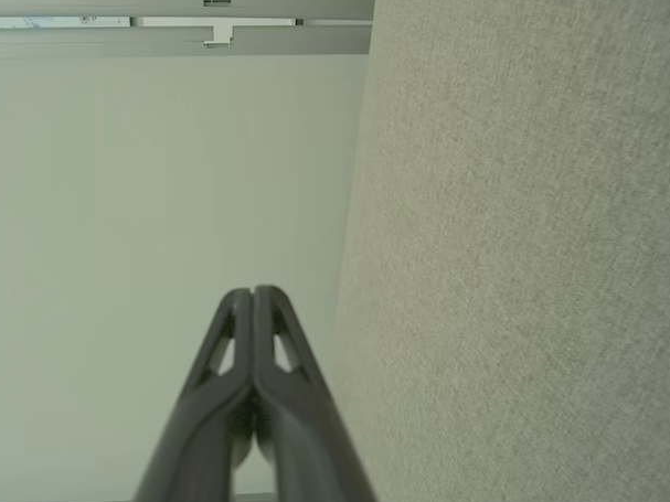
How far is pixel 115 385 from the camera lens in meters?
0.96

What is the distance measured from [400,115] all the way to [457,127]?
0.283 feet

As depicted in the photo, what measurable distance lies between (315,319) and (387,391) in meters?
0.59

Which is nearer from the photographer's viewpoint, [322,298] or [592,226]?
[592,226]

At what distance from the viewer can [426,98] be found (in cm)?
32.1

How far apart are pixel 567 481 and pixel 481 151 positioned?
0.14 metres

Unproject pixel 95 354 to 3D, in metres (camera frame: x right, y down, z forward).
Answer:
(-0.426, 0.187, 0.916)

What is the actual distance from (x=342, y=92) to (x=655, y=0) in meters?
0.65

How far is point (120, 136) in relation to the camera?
75.7 centimetres

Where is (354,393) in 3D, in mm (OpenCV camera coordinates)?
(17, 132, 514)

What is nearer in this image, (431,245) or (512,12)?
(512,12)

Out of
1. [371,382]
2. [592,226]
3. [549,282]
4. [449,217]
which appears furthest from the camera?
[371,382]

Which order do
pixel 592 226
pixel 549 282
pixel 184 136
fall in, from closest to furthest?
pixel 592 226
pixel 549 282
pixel 184 136

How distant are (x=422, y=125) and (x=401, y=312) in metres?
0.12

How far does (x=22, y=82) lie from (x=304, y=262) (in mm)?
512

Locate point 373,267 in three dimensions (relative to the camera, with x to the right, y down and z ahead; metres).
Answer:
(0.029, 0.013, 0.439)

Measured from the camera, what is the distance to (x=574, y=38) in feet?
0.67

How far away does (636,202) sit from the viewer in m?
0.18

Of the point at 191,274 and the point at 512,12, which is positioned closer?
the point at 512,12

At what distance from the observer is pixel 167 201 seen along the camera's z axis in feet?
2.69

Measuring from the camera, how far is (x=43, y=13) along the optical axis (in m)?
0.66

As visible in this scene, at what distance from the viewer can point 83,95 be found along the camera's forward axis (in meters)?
0.72

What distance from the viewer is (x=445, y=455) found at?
318 mm
